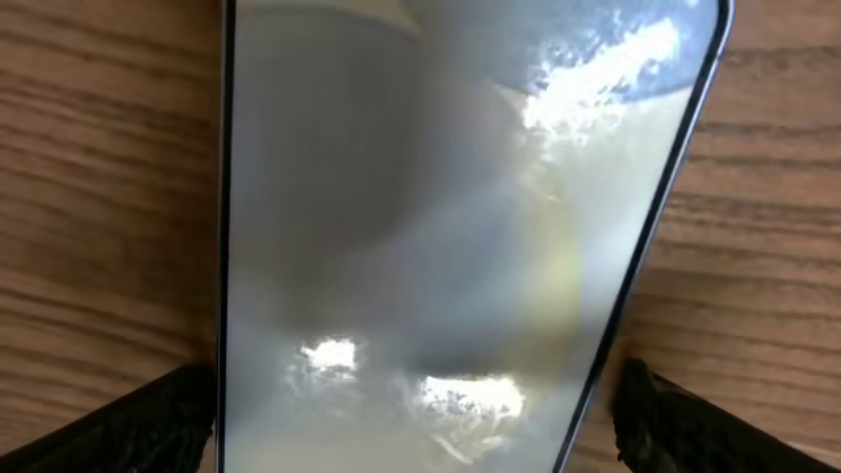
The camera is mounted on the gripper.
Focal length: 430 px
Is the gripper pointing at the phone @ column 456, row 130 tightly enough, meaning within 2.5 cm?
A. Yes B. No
B

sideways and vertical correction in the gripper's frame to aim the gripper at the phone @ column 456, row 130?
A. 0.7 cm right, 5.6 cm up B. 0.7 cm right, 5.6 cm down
A

